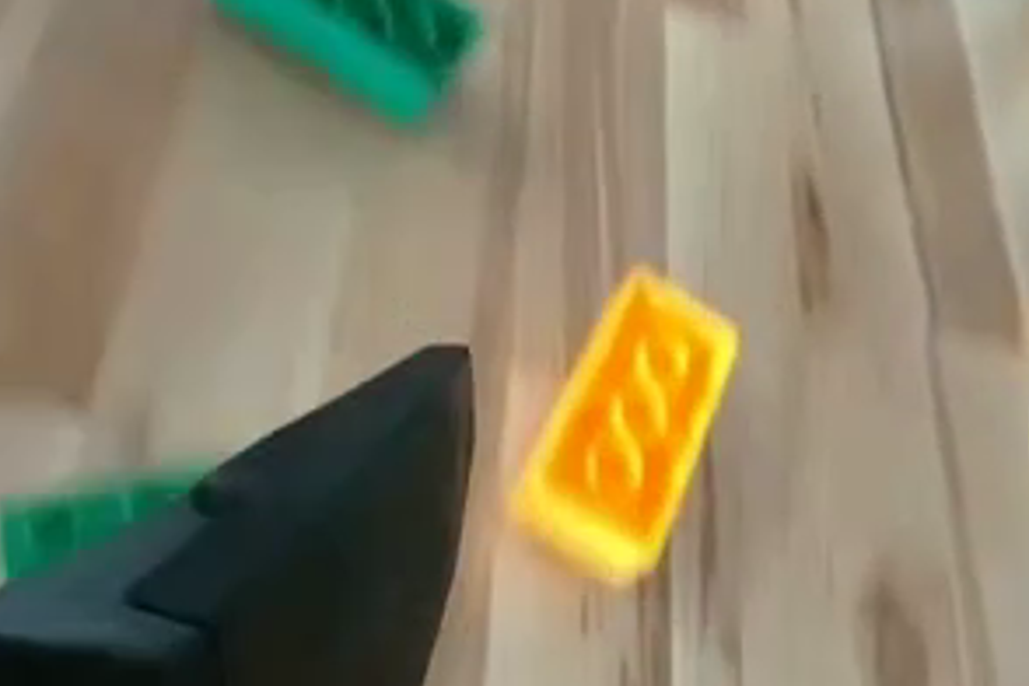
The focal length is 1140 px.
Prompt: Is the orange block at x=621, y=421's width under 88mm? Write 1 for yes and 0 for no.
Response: 1

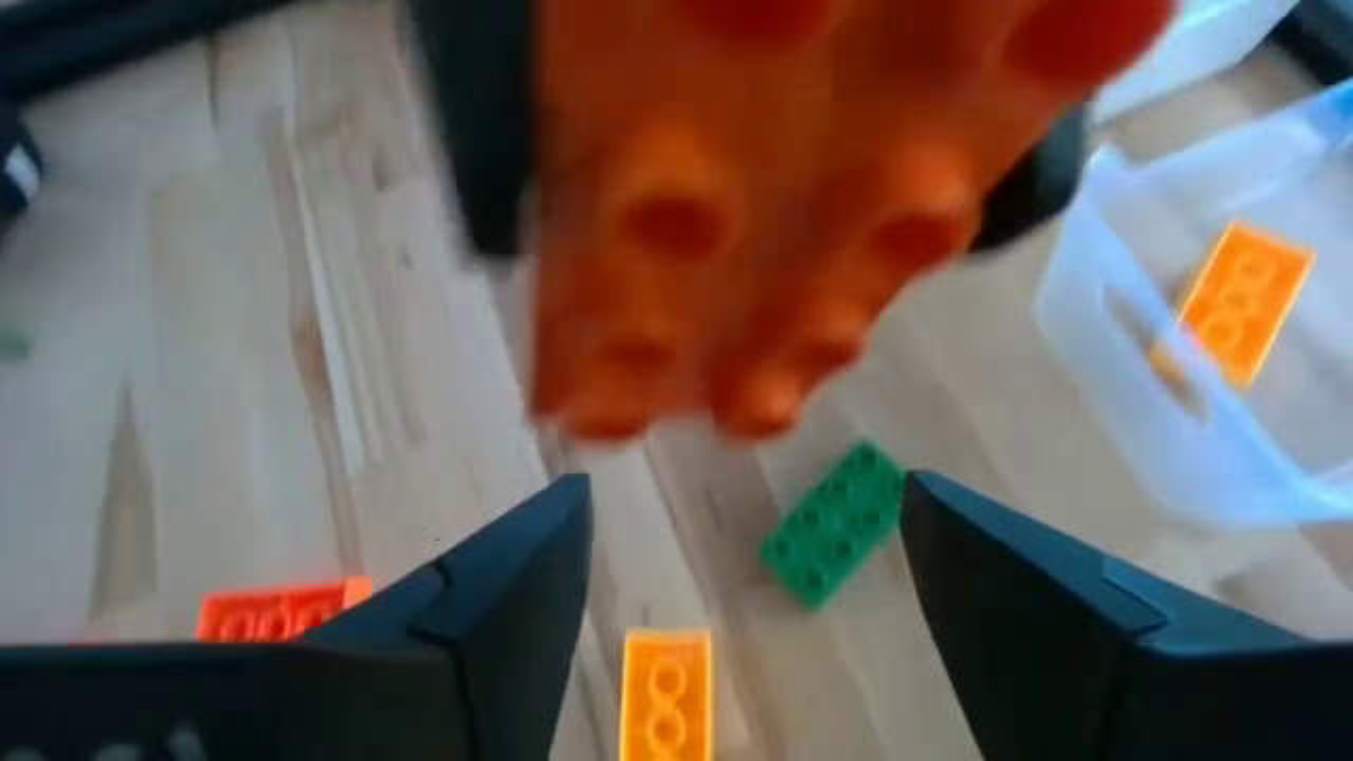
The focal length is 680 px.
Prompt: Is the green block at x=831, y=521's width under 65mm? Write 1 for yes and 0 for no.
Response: 1

